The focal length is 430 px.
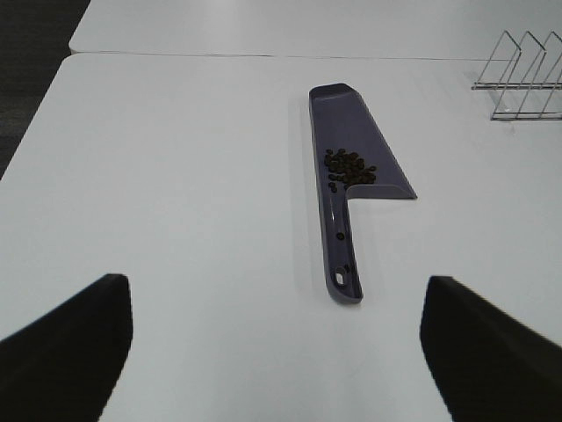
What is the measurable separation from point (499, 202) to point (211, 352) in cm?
35.8

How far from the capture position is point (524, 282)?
0.429m

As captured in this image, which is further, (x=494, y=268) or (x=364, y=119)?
(x=364, y=119)

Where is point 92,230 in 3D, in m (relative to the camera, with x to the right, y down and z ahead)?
(-0.189, 0.039, 0.442)

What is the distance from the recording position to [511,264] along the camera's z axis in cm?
44.4

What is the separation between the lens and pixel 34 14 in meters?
2.203

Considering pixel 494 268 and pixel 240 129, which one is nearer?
pixel 494 268

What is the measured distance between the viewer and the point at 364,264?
43.3cm

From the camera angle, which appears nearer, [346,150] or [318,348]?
[318,348]

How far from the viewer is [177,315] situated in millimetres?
387

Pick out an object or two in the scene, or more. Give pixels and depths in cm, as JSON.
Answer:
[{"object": "dustpan", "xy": [347, 145], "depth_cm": 54.9}]

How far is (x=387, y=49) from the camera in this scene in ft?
2.329

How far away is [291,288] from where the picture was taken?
41.0 cm

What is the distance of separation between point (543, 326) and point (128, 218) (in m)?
0.413

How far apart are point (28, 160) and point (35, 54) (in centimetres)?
176.2

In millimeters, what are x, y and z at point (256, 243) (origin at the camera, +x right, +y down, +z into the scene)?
(-23, 53, 442)

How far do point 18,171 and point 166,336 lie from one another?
0.884ft

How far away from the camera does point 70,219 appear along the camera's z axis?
0.450 metres
